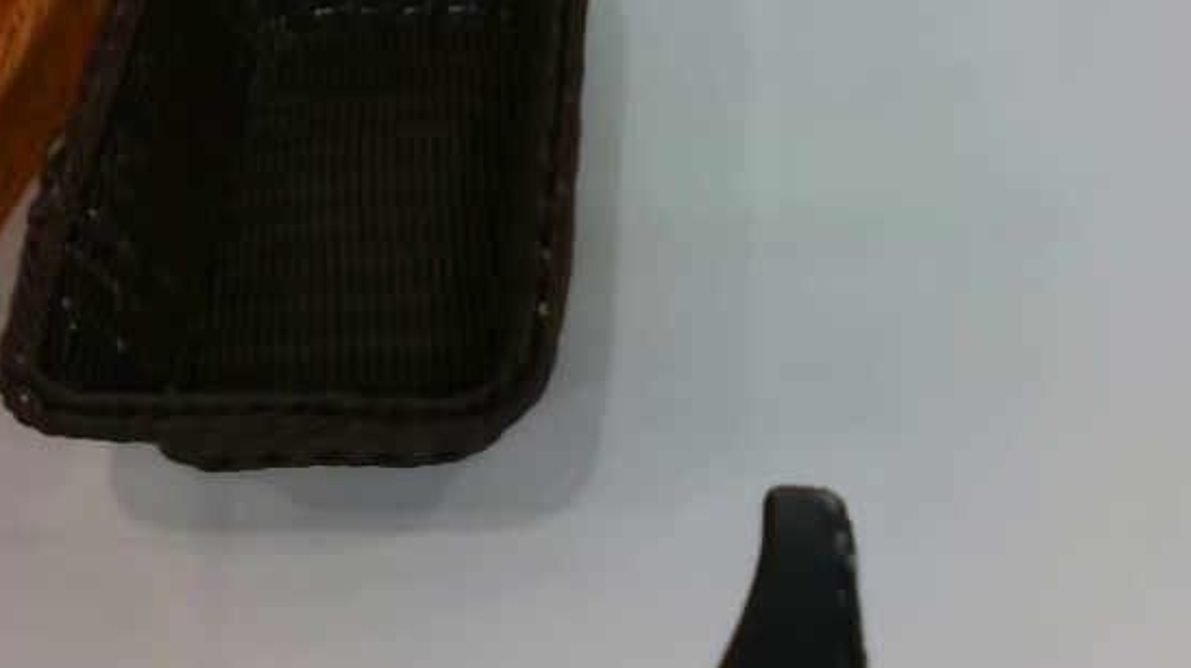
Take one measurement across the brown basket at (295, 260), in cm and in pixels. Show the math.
Real span ≈ 20.7 cm
Edges: (65, 133), (576, 165)
Span in the image = √((576 − 65)² + (165 − 133)²) = 512 px
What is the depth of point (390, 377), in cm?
56.5
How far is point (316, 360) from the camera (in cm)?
57.1
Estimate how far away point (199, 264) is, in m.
0.59
